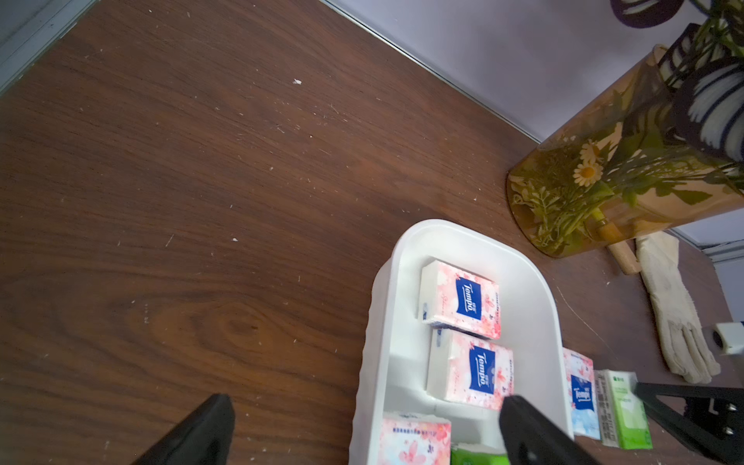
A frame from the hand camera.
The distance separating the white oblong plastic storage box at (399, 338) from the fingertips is 0.140 m.
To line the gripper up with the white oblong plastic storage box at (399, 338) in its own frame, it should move 0.024 m to the right and 0.080 m down.
